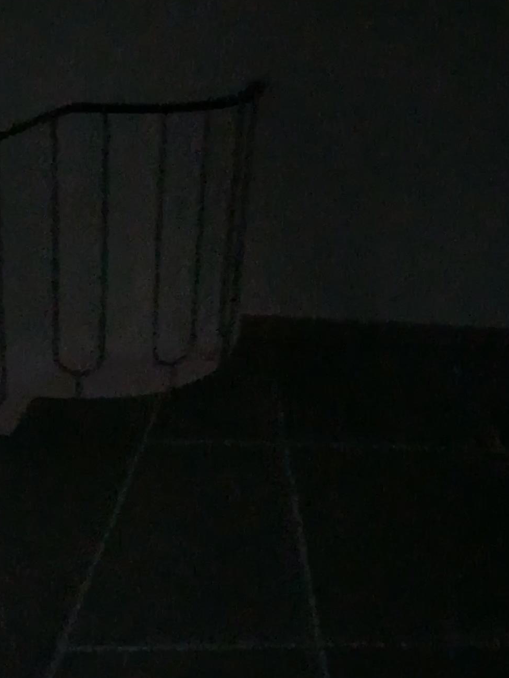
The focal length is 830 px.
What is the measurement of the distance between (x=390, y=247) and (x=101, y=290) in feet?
3.32

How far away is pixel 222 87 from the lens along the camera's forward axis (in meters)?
2.62

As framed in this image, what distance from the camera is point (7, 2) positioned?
247 centimetres

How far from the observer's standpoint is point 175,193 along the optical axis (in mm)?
2755

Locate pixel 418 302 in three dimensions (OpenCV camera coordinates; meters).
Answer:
(0.60, -0.13, 3.03)

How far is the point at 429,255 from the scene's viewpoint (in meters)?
2.94

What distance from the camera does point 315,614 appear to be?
1888mm

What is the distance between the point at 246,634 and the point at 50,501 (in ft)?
2.11

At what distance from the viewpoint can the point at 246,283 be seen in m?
2.97

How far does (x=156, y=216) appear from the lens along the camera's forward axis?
2.79m

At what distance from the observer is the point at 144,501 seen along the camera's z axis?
2186 mm

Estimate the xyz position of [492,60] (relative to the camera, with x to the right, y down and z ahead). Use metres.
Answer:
(0.76, -0.90, 2.61)

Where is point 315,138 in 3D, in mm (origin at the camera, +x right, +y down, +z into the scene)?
(204, -663, 2715)

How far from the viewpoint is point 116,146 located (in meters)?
2.68
